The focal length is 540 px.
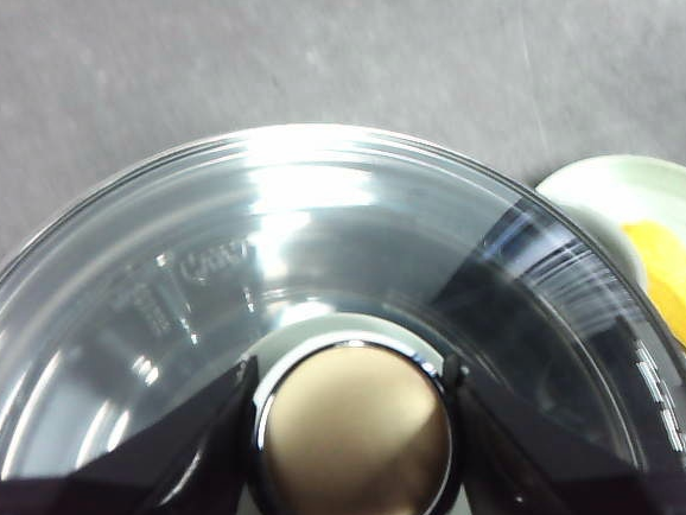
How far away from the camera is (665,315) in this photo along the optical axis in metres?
0.32

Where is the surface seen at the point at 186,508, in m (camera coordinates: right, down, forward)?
(-0.025, 0.040, 0.086)

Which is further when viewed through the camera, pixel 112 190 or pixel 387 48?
pixel 387 48

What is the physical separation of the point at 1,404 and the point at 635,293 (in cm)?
20.6

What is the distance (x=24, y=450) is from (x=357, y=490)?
0.13 metres

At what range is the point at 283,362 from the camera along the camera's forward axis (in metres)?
0.11

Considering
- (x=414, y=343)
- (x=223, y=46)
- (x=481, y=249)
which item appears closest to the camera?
(x=414, y=343)

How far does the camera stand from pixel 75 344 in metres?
0.18

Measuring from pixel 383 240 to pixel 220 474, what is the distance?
11.7 centimetres

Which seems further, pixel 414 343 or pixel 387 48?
pixel 387 48

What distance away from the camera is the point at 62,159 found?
0.36 meters

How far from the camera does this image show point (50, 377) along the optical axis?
0.18m

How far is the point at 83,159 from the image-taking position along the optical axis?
36.2cm

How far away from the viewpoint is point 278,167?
19.0 centimetres

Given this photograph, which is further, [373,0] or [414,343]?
[373,0]

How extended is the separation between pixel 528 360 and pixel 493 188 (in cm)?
6.2

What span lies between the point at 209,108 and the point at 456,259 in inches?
10.22

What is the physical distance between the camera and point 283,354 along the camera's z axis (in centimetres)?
11.8

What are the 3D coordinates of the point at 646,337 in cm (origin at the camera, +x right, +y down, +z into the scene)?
(10.0, 2.6, 17.7)

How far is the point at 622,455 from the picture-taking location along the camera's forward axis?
0.547 ft

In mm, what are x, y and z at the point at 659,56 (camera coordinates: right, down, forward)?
(266, -169, 453)

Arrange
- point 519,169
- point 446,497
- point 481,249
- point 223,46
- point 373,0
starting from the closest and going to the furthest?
point 446,497 → point 481,249 → point 519,169 → point 223,46 → point 373,0

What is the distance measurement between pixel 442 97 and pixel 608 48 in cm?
16.0
